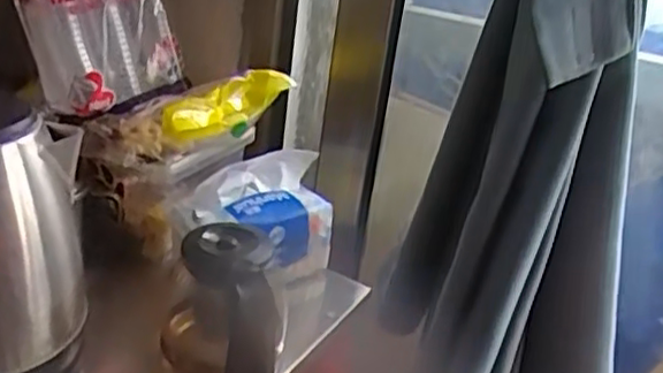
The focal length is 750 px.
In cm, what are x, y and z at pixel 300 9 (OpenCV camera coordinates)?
(-3.8, -22.0, 92.7)

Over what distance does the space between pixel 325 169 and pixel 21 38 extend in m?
0.37

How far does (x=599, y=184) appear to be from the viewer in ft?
1.90

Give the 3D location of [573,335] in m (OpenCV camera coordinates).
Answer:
(0.205, 0.126, 0.650)

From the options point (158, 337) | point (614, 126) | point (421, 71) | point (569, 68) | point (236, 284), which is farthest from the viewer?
point (421, 71)

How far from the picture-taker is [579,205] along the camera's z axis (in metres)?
0.59

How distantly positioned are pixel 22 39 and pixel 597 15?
53.2cm

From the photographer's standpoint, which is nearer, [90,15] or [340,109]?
[90,15]

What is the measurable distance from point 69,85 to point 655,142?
26.54 inches

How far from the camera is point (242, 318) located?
61.3 cm

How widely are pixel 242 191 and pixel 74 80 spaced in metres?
0.20

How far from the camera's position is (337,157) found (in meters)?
0.90

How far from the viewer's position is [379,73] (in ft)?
2.92

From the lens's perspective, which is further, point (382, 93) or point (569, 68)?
point (382, 93)

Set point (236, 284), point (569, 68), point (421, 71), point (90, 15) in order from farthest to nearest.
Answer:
point (421, 71) > point (90, 15) > point (236, 284) > point (569, 68)

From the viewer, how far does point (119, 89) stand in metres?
0.80

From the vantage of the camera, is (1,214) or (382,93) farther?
(382,93)

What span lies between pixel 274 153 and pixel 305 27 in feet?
0.81

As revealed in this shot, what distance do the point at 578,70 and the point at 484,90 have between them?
136mm

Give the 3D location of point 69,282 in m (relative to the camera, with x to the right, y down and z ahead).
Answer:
(-0.215, 0.079, 0.619)

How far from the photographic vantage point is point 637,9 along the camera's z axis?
49.5 cm

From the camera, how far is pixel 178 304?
69.3 centimetres

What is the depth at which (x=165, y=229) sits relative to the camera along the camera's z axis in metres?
0.80
